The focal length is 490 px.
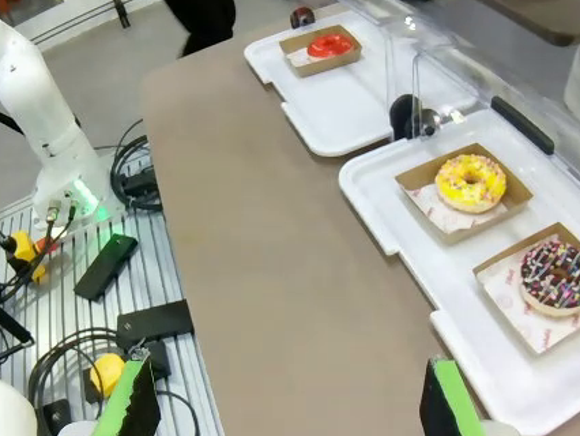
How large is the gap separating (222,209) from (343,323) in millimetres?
278

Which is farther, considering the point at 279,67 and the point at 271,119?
the point at 279,67

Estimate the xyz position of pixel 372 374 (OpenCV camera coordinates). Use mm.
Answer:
(91, 170, 517)

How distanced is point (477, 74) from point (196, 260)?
443mm

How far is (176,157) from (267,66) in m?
0.30

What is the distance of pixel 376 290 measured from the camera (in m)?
0.59

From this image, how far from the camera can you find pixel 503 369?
0.48 meters

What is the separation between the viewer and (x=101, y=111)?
111.59 inches

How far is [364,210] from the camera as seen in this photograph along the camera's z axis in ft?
2.13

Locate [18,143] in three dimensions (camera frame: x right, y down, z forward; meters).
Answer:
(-1.806, -0.509, 2.927)

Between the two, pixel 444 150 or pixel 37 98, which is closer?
pixel 444 150

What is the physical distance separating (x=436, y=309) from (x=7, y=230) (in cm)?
100.3

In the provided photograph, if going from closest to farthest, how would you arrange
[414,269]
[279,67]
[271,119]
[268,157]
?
[414,269] → [268,157] → [271,119] → [279,67]

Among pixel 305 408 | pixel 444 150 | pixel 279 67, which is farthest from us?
pixel 279 67

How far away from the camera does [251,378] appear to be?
0.54m

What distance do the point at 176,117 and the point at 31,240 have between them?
43.5 centimetres

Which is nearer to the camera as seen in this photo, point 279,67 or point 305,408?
point 305,408

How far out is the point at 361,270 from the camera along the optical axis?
61.5 centimetres

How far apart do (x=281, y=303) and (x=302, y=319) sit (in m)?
0.04

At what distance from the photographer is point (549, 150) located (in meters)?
0.42

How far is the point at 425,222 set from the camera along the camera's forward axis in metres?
0.64

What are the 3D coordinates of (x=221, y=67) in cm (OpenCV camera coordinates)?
(-15.0, -33.4, 105.1)

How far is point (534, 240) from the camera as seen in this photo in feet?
1.81
